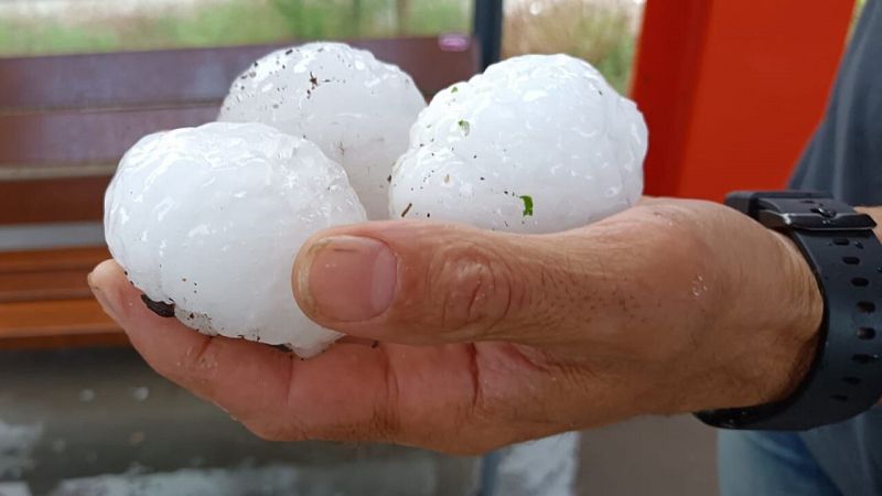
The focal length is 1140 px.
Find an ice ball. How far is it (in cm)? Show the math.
Location: (226, 226)
Opposite edges: (116, 173), (339, 334)
Span in pixels = sqrt((339 - 116)**2 + (334 - 173)**2) = 275 px
True span ~ 6.2 cm
Depth = focal length * true span / span in pixels = 1140 * 6.2 / 275 = 25.7 cm
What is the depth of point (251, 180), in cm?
25.7
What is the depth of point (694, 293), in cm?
24.1
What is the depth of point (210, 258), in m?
0.252
